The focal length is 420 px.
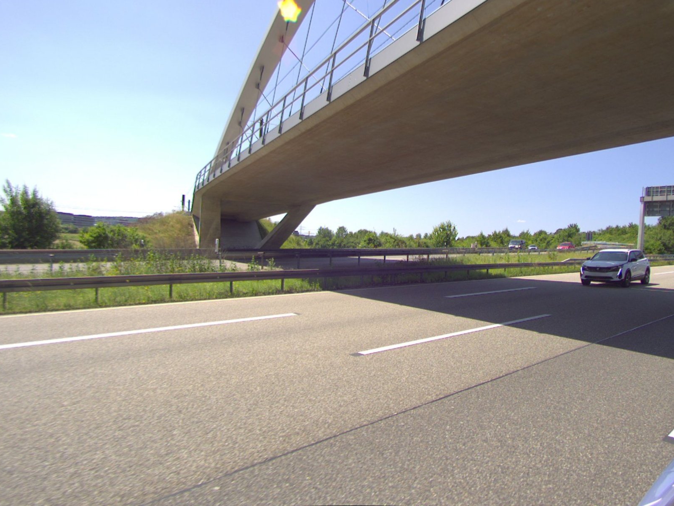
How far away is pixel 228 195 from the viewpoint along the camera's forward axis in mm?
36551

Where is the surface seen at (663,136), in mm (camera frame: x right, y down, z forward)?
(11812, -4044, 14600)

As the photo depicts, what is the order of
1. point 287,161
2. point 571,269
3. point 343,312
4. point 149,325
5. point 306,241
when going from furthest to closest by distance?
point 306,241 > point 571,269 > point 287,161 > point 343,312 > point 149,325

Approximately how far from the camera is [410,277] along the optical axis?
2046 centimetres

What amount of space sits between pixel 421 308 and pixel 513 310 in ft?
7.40

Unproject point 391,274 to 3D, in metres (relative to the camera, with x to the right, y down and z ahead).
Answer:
(2.71, 1.04, 20.73)

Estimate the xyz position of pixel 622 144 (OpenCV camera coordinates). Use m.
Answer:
(11.09, -4.04, 15.73)

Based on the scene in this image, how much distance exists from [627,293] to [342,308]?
421 inches

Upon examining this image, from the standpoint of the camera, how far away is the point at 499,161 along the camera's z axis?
772 inches

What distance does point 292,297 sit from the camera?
13360 mm

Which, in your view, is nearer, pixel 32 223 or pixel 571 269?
pixel 32 223

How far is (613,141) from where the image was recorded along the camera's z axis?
15.3m

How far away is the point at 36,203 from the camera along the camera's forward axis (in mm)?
27319

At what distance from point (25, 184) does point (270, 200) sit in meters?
18.3

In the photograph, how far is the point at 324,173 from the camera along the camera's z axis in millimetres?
25188

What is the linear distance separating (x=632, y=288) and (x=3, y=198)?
3373 centimetres

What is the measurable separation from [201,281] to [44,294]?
405 cm

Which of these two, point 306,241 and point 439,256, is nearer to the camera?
point 439,256

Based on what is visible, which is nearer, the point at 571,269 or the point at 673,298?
the point at 673,298

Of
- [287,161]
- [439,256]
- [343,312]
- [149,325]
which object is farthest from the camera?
[439,256]

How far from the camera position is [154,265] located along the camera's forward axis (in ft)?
52.7

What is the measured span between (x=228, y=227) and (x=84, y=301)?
45.1 meters

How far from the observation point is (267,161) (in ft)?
71.0
